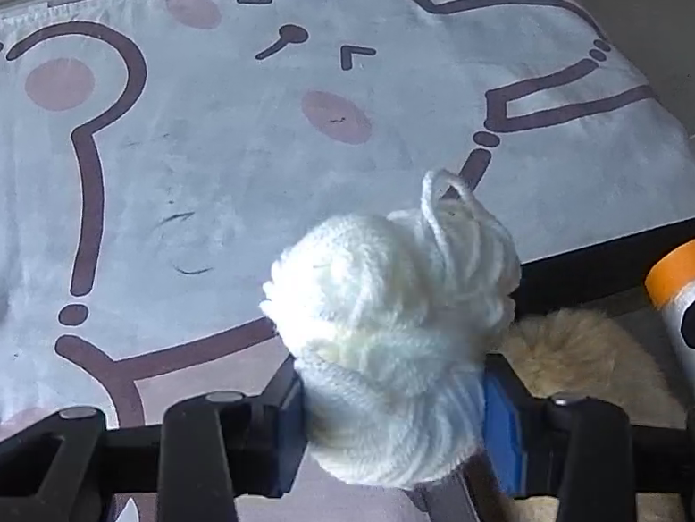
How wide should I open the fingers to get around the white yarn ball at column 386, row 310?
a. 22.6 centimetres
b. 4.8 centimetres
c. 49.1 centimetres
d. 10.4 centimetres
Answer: b
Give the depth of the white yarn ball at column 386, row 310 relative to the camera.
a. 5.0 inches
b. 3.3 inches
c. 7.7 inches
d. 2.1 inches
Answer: a
